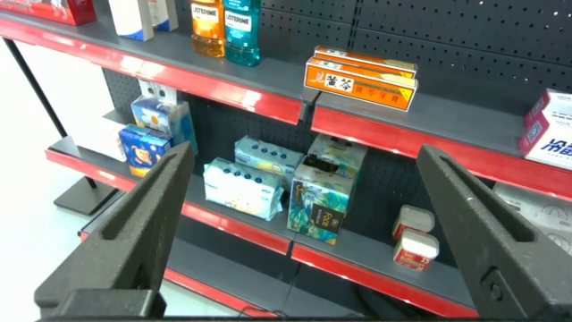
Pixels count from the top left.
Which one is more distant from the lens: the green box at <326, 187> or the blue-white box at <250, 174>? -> The blue-white box
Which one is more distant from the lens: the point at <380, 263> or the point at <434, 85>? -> The point at <380, 263>
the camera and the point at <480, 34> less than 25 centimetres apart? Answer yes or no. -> No
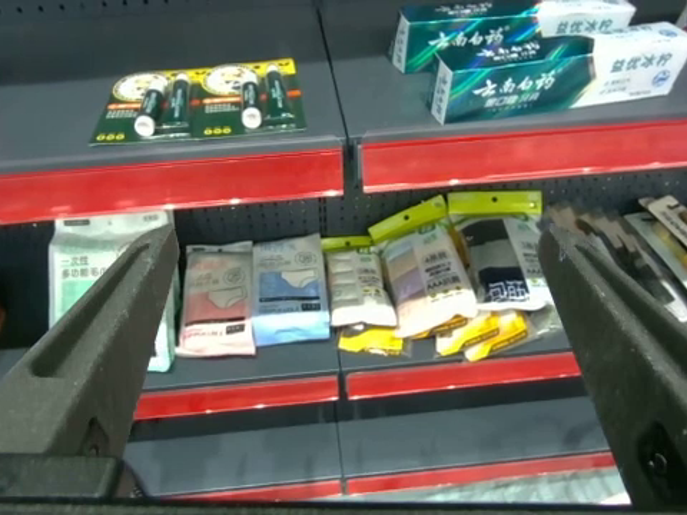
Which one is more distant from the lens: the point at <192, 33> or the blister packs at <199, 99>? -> The point at <192, 33>
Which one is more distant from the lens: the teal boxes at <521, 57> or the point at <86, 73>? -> The point at <86, 73>
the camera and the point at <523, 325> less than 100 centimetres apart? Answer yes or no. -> Yes
